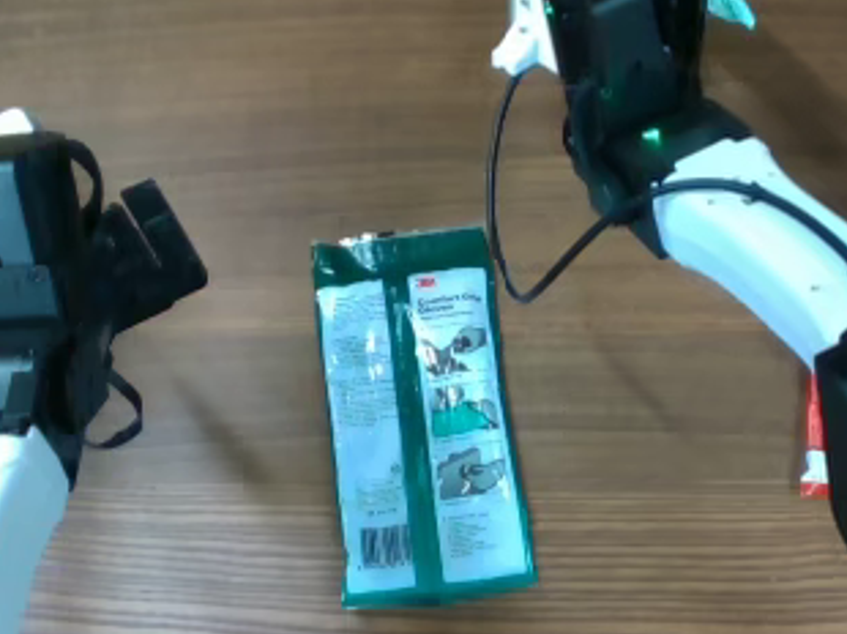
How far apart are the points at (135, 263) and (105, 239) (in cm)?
2.1
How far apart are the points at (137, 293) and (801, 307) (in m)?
0.370
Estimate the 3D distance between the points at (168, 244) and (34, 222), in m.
0.149
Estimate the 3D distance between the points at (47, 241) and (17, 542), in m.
0.155
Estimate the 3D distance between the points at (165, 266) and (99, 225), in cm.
4.8
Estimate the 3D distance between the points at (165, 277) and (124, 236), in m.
0.041
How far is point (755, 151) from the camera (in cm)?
65.1
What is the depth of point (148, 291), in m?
0.706
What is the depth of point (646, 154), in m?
0.675
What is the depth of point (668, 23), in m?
0.794
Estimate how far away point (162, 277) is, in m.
0.725
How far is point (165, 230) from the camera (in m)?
0.716
